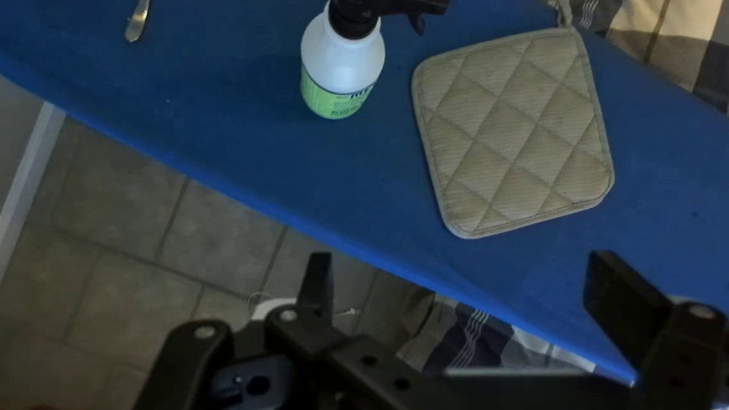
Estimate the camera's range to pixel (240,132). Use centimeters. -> That's 49.2 centimeters.
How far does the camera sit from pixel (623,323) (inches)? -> Somewhere near 5.3 inches.
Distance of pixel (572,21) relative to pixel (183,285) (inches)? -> Somewhere around 48.0 inches.
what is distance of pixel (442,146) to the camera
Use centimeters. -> About 51.6 centimeters.
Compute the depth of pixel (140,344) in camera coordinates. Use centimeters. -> I'd estimate 138.0 centimeters.
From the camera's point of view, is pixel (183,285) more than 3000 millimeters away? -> Nope.
